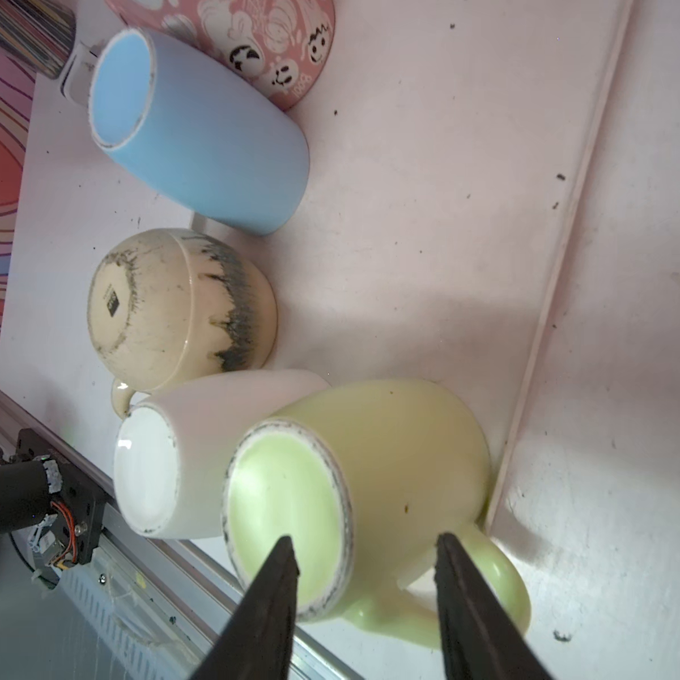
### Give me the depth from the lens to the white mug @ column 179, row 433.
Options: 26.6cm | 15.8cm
15.8cm

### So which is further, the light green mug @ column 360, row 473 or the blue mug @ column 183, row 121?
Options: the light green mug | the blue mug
the blue mug

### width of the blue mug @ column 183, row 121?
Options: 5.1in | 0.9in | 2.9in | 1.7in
2.9in

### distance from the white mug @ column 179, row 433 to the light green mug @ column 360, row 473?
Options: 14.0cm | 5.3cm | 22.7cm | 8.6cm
8.6cm

